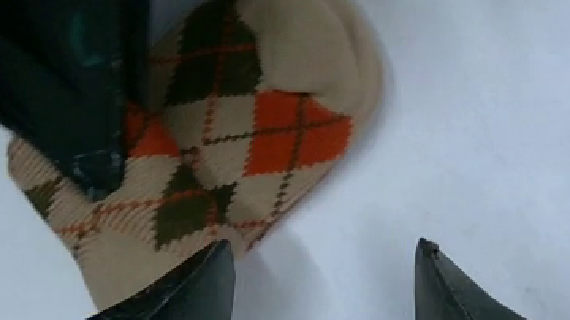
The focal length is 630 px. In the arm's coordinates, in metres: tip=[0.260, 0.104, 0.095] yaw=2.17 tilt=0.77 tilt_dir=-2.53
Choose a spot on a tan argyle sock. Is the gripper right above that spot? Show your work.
Tan argyle sock: at (265, 81)
Where the gripper would land: (334, 205)
Offset right in the picture ≈ -0.023 m
Offset up in the picture ≈ 0.046 m
Picture right, in the arm's axes = (cos(yaw), sin(yaw)) = (cos(2.17), sin(2.17)) = (-0.564, 0.826)
Picture up, in the arm's axes = (-sin(yaw), cos(yaw)) = (-0.826, -0.564)
Move = offset right × picture right + offset up × picture up = -0.023 × (-0.564, 0.826) + 0.046 × (-0.826, -0.564) = (-0.025, -0.045) m
Target = tip + move = (0.260, 0.104) + (-0.025, -0.045) = (0.235, 0.059) m
Length of the move = √((-0.025)² + (-0.045)²) = 0.051 m
Lined up (within 0.02 m)? 0.051 ≥ 0.02, so no
